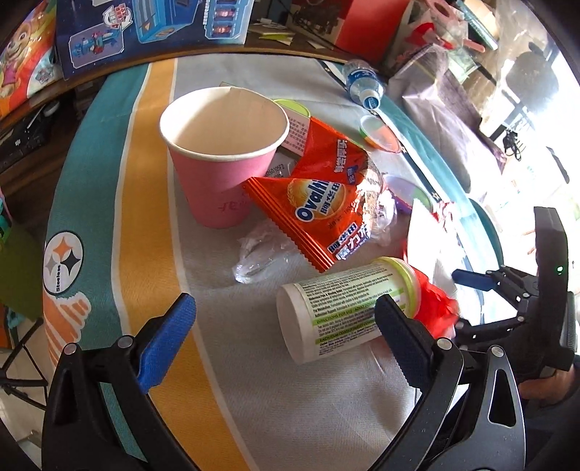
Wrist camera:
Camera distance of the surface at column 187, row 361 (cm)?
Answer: 11.9 cm
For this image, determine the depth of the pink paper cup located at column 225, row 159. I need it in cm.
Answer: 9.2 cm
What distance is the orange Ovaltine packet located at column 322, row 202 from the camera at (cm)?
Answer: 11.8 cm
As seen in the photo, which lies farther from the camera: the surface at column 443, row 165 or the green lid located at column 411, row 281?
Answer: The surface at column 443, row 165
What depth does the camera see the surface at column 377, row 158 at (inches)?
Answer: 10.3 in
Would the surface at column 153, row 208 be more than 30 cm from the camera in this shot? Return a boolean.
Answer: False
